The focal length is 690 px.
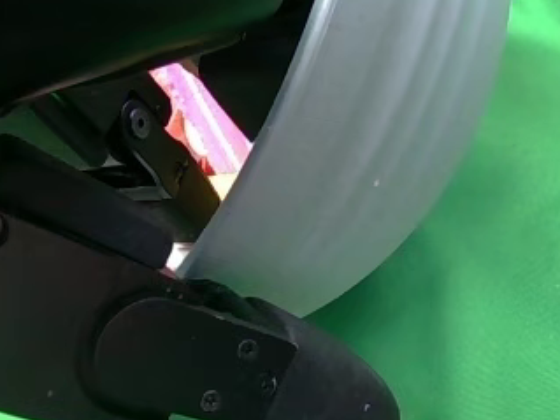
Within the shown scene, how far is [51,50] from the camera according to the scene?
0.245 ft

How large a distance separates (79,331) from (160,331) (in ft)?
0.039

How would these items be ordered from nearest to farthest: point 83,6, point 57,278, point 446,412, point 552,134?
point 83,6, point 57,278, point 446,412, point 552,134

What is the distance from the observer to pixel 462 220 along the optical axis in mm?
208

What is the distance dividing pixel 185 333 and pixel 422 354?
9.6 centimetres

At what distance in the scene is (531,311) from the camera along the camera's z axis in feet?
0.596

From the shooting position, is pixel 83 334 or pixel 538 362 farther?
pixel 538 362

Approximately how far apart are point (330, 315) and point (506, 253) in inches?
2.12

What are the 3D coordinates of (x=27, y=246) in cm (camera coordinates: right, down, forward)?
(-3.5, 0.5, 9.6)

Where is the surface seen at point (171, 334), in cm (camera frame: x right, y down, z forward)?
(-1.7, 1.9, 10.6)

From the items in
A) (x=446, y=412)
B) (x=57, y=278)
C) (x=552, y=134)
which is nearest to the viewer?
(x=57, y=278)

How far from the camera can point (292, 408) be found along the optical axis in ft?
0.388

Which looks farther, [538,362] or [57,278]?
[538,362]

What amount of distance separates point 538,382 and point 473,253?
43mm

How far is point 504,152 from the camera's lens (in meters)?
0.219

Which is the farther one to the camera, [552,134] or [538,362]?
[552,134]

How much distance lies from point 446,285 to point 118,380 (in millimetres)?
117

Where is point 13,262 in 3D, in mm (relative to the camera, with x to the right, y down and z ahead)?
(-36, 7, 95)

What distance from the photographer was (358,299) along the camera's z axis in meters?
0.204

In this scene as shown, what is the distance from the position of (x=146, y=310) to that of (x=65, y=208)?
0.019 m

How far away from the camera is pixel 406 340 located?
0.190 meters

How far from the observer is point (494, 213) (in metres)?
0.206

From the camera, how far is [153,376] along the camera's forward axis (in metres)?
0.106
